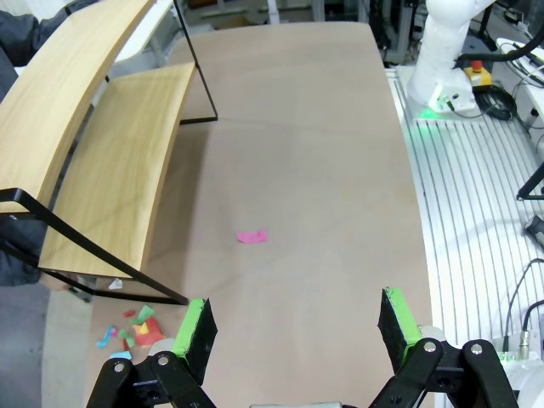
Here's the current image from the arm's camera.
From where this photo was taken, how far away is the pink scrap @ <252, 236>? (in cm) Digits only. 52.4
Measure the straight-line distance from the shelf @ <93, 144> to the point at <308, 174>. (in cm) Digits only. 39.0
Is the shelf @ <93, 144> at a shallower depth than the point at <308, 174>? yes
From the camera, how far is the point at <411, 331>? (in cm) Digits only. 9.7
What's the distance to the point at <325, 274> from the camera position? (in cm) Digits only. 47.9
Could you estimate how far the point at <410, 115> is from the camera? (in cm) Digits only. 78.7
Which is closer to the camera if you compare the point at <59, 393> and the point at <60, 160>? point at <60, 160>
